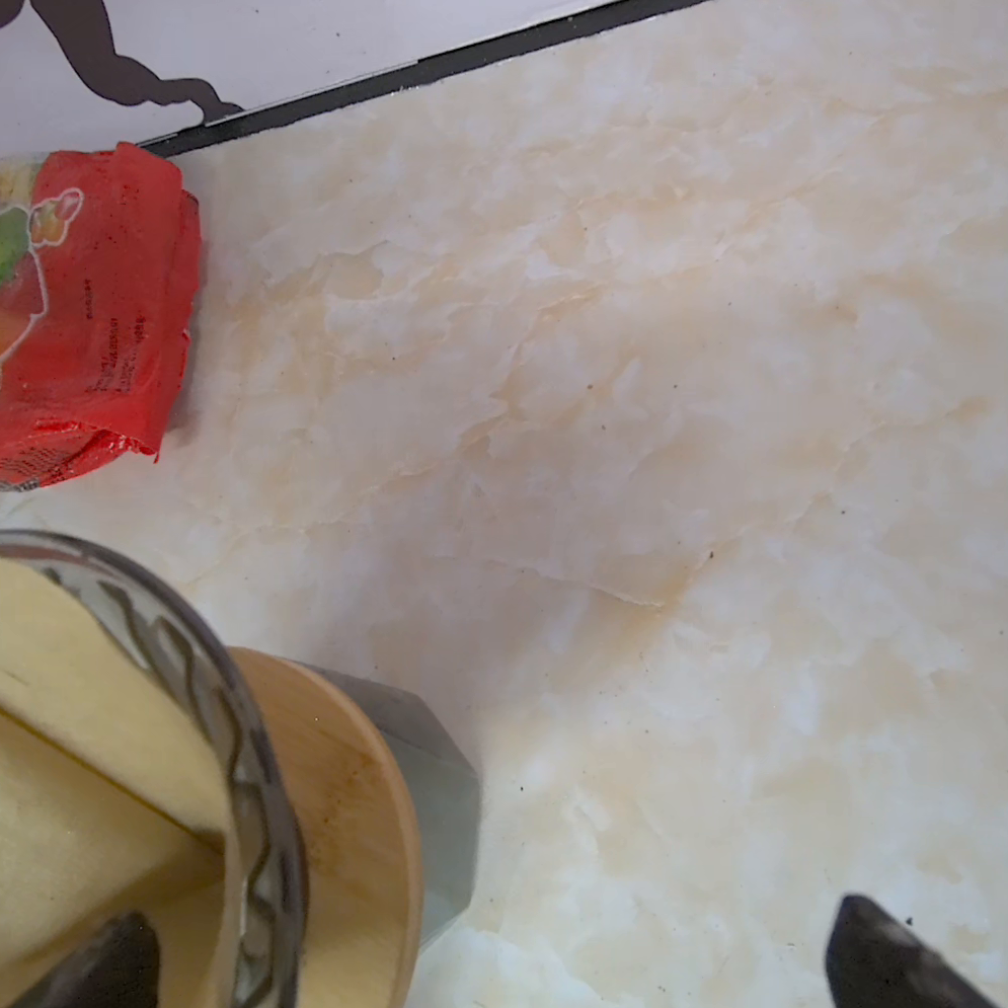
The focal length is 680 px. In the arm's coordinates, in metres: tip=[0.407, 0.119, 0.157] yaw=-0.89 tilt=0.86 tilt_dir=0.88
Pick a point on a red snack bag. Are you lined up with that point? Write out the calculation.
Red snack bag: at (9, 321)
Spot straight below the gripper: (578, 879)
Error right in the image ≈ -0.229 m
Error up in the image ≈ 0.207 m
Image right, in the arm's axes = (cos(yaw), sin(yaw)) = (cos(-0.89), sin(-0.89)) = (0.629, -0.777)
Image up, in the arm's axes = (-sin(yaw), cos(yaw)) = (0.777, 0.629)
Move = error right × image right + error up × image up = -0.229 × (0.629, -0.777) + 0.207 × (0.777, 0.629) = (0.017, 0.308) m
Goal = tip + move = (0.407, 0.119) + (0.017, 0.308) = (0.424, 0.427) m
Distance to move = √(0.017² + 0.308²) = 0.308 m
Lined up (within 0.02 m)? 0.308 ≥ 0.02, so no
